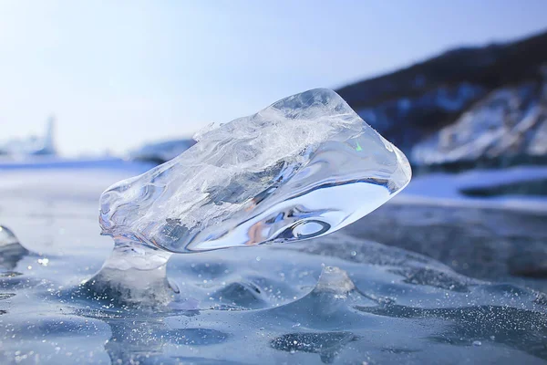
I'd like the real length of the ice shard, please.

close to 200 millimetres

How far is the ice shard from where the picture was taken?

Somewhere near 472 millimetres.

